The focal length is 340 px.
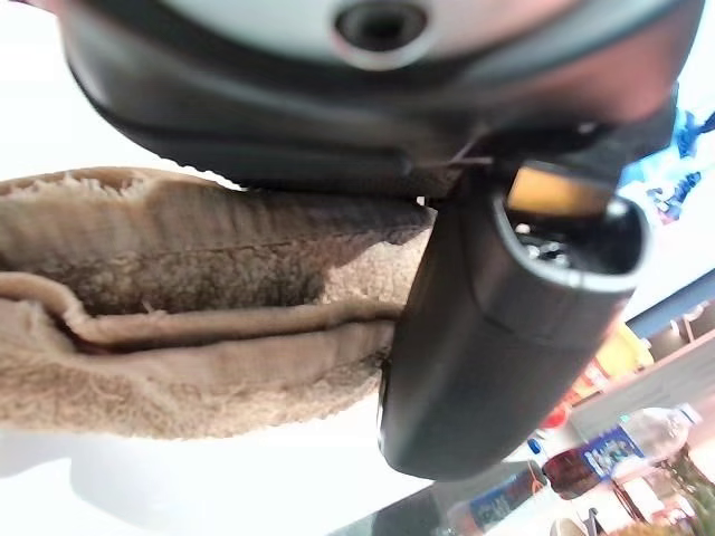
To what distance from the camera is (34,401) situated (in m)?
0.076

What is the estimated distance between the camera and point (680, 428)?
49.0 centimetres

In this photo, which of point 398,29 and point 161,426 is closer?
point 398,29

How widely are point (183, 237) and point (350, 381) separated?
51 millimetres

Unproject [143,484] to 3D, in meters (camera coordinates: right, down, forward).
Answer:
(-0.089, 0.076, 0.130)

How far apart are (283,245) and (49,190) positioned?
51 mm

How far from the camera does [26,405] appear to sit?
0.076 m

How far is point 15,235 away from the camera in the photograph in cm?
7.2

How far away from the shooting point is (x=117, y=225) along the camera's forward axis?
7.3 centimetres

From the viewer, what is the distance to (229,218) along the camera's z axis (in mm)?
74

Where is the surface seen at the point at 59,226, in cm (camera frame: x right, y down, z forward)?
(-6.8, -1.3, 7.3)

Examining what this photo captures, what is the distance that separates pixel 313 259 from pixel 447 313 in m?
0.036

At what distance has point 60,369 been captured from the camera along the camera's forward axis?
0.076 m

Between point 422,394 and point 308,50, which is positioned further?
point 422,394

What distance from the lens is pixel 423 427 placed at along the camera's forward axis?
0.080 meters

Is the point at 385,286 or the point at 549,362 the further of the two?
the point at 385,286

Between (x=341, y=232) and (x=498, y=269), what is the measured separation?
4.4 centimetres
